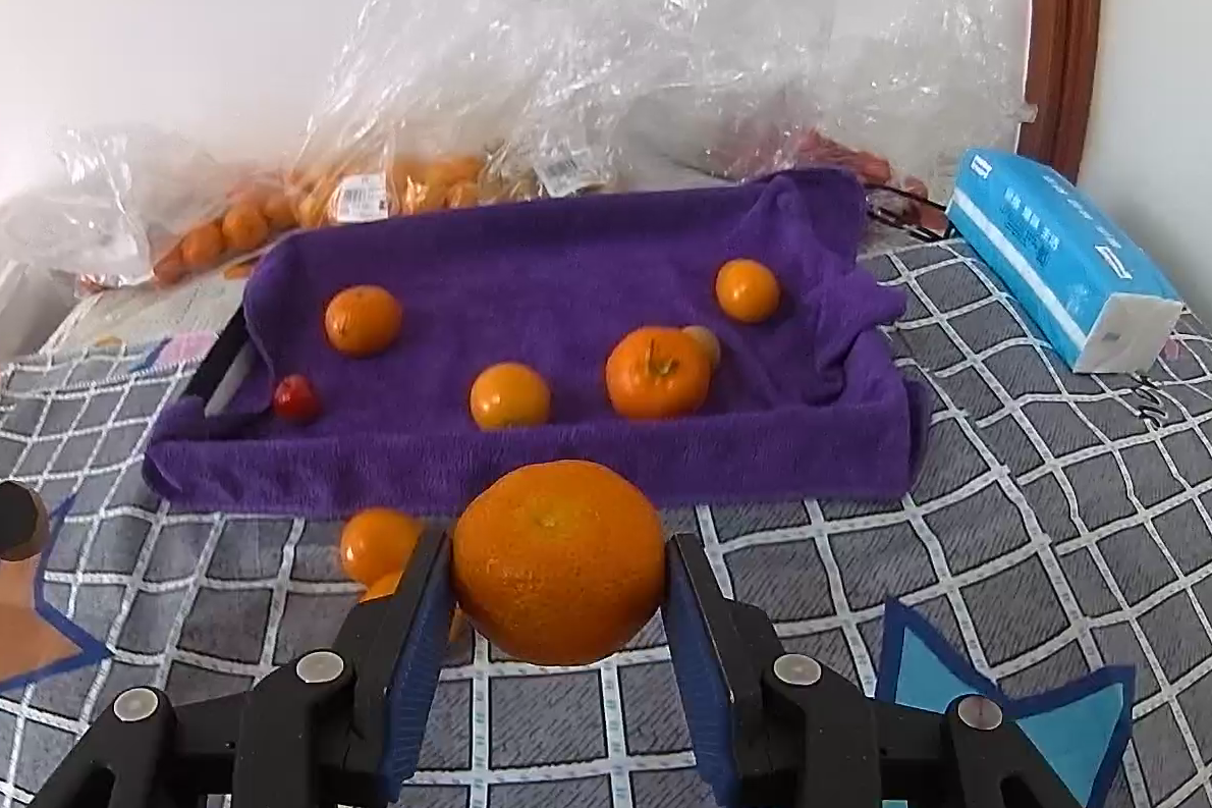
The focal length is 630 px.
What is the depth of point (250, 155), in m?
0.517
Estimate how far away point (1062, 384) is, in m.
0.239
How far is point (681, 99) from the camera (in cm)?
36.5
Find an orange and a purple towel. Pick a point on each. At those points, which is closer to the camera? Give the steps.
Orange: at (560, 549), depth ~ 10.1 cm
Purple towel: at (810, 411), depth ~ 21.6 cm
Depths: 10.1 < 21.6
Closer: orange
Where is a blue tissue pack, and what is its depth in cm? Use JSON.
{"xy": [1087, 287], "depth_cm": 22.7}
